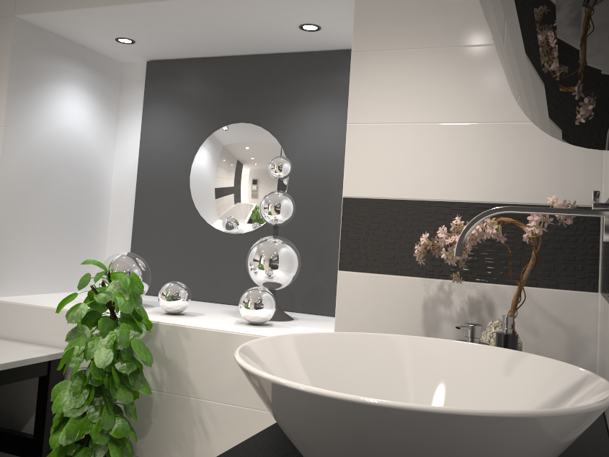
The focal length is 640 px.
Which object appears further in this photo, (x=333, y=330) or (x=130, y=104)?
(x=130, y=104)

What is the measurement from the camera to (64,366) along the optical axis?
112 inches

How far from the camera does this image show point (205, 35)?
324 centimetres

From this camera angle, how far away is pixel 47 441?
279 centimetres

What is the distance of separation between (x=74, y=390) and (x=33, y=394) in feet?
2.26

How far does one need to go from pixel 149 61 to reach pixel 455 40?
7.01 feet

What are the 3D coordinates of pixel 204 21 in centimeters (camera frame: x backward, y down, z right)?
(-303, -100, -48)

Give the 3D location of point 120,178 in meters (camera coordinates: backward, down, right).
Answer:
(-3.87, -0.30, -1.12)

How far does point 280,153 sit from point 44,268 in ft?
4.72

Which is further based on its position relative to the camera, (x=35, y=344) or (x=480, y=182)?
(x=35, y=344)

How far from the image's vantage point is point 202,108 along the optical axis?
11.9 feet

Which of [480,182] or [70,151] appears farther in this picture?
[70,151]

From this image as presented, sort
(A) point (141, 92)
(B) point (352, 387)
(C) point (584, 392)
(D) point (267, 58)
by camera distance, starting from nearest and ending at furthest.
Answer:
1. (C) point (584, 392)
2. (B) point (352, 387)
3. (D) point (267, 58)
4. (A) point (141, 92)

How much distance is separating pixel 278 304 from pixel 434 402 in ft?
7.44

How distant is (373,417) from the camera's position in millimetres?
753

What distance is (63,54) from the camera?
344 cm

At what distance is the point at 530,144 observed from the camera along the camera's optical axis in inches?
85.6

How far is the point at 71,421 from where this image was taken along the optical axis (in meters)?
2.36

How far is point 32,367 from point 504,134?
2097 mm

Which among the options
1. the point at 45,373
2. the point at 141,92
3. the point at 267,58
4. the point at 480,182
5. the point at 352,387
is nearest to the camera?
the point at 352,387

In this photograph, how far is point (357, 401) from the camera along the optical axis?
2.45 ft

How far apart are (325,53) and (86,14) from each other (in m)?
1.22

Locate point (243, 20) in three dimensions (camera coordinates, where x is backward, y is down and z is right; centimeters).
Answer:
(-297, -98, -29)
